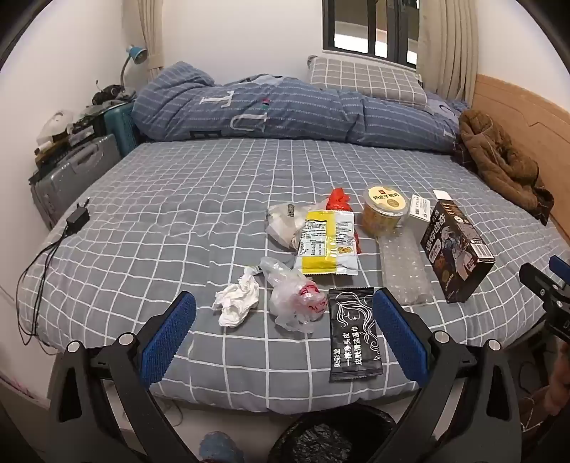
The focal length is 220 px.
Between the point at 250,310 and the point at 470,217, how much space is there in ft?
1.938

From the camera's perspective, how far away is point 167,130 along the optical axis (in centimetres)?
84.0

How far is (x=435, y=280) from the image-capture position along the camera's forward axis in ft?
0.931

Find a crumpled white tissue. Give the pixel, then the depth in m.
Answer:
(238, 301), 0.229 m

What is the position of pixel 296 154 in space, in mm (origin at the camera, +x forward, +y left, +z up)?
(707, -48, 270)

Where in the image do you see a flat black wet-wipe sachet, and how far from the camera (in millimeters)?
[355, 337], 229 millimeters

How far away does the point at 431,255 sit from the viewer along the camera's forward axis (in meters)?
0.312

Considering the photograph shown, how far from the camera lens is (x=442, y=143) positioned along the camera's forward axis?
804 millimetres

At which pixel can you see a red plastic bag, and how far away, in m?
[338, 200], 0.389 m

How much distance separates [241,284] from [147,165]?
696 millimetres

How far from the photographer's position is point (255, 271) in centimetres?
30.0

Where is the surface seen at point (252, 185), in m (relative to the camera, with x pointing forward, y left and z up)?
(0.513, 0.073, 0.116)

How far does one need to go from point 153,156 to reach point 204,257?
0.685m

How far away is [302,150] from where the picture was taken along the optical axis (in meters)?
0.740

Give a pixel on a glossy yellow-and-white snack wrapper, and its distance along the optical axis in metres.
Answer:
(328,242), 0.302 metres

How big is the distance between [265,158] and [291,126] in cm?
23.6

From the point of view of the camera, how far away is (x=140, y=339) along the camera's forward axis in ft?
0.204

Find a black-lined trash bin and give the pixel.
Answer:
(321, 443)

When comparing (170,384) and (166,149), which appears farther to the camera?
(166,149)

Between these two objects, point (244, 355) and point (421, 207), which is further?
point (421, 207)

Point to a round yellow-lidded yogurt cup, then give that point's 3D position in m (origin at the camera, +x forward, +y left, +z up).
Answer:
(385, 214), at (0.333, -0.170, 0.033)

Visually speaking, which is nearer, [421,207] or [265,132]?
[421,207]

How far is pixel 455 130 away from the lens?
77.4cm
